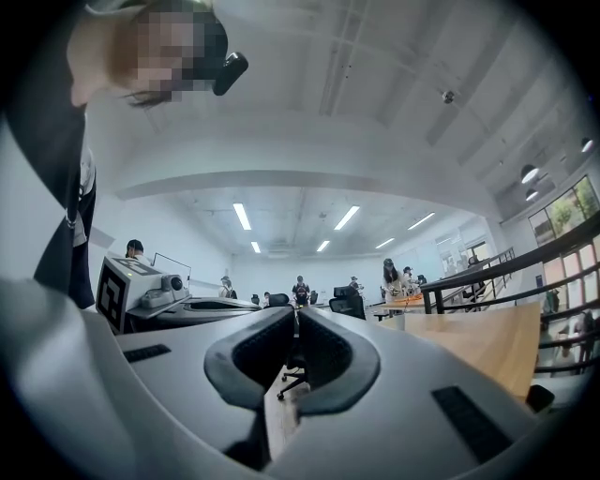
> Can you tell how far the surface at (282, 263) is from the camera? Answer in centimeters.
681.2 cm
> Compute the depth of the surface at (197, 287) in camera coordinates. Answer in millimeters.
3889 mm
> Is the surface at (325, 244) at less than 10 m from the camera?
yes
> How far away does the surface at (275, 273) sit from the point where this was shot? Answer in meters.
6.624 m
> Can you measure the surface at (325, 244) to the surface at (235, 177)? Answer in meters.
4.945 m
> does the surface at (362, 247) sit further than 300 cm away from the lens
yes
